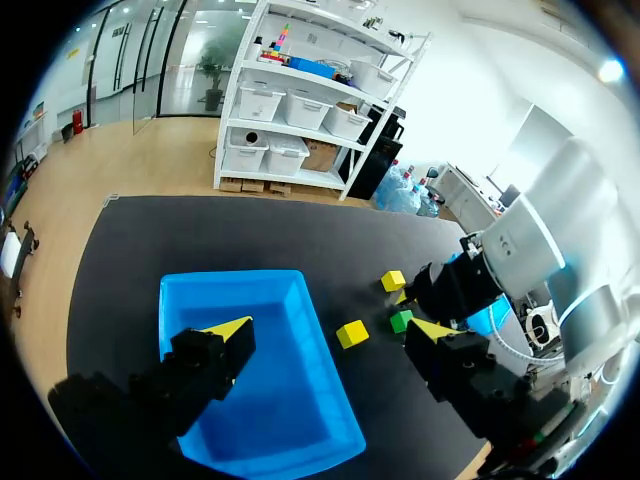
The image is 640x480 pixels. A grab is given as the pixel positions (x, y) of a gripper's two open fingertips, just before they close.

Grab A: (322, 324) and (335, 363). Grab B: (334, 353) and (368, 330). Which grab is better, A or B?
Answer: B

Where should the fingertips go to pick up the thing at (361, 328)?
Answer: [[342, 318], [359, 353]]

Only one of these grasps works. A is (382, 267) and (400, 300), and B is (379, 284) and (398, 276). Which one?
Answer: B

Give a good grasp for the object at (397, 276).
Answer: [[376, 273], [405, 293]]

